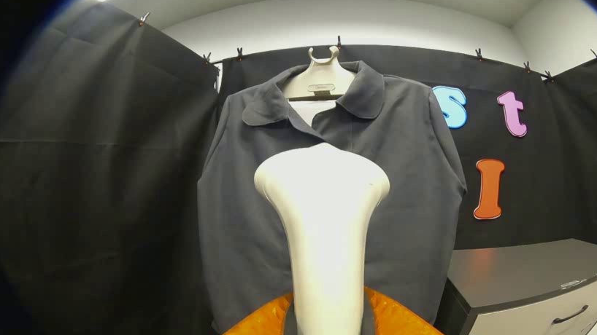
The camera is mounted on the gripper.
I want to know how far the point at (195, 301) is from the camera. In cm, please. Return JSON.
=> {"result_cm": 89}
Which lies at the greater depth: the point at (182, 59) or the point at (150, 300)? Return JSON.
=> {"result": "point at (182, 59)"}
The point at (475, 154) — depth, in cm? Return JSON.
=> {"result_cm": 93}
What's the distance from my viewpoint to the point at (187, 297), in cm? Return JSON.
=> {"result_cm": 86}
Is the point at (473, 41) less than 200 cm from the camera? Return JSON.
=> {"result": true}
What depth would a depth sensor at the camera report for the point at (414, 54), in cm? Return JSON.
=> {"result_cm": 111}
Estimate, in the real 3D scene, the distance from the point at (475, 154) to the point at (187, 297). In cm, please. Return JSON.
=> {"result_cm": 159}
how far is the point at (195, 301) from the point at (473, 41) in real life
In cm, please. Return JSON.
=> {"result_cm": 252}
